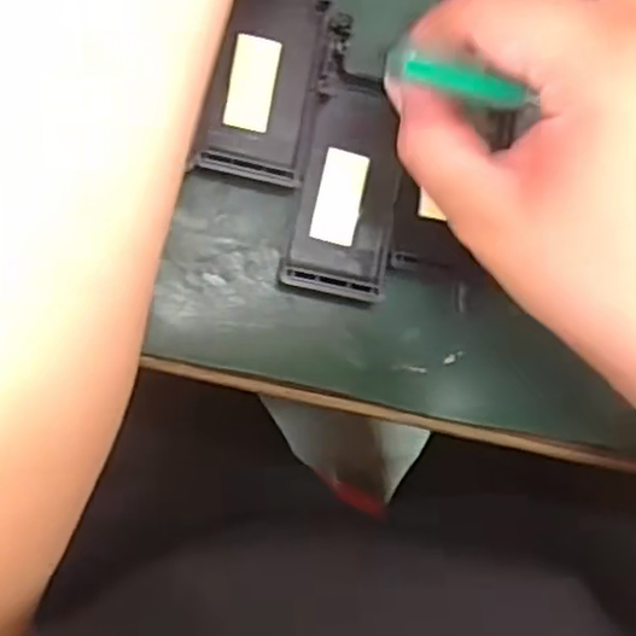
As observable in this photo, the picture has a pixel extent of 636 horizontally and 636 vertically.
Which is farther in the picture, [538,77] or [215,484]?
[215,484]

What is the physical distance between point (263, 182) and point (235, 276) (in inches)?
1.41

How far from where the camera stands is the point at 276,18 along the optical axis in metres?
0.303

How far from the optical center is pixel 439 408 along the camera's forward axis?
0.305 m

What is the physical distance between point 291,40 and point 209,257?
89mm

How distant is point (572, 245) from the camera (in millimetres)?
219

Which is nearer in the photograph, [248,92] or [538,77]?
[538,77]

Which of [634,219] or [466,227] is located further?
[466,227]

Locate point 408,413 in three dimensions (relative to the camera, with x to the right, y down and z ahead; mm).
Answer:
(34, 36, 303)

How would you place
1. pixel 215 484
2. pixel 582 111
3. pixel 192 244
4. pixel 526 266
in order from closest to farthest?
pixel 582 111 < pixel 526 266 < pixel 192 244 < pixel 215 484

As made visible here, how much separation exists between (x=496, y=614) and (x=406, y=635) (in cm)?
4.3

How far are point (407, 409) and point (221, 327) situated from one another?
0.077 m

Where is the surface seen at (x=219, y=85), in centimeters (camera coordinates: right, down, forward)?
(-3.7, -8.6, 29.4)

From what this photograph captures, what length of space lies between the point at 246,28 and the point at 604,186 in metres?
0.157

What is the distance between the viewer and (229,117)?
296mm

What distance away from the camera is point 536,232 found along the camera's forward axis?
225 mm

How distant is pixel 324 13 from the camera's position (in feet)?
0.997

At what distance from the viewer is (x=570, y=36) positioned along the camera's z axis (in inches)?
7.98

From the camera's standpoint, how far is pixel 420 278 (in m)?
0.309

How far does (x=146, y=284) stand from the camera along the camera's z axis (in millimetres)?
246

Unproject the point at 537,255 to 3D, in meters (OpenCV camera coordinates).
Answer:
(0.061, -0.018, 0.228)

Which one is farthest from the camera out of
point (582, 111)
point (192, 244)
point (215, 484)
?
point (215, 484)

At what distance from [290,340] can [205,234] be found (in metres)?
0.050
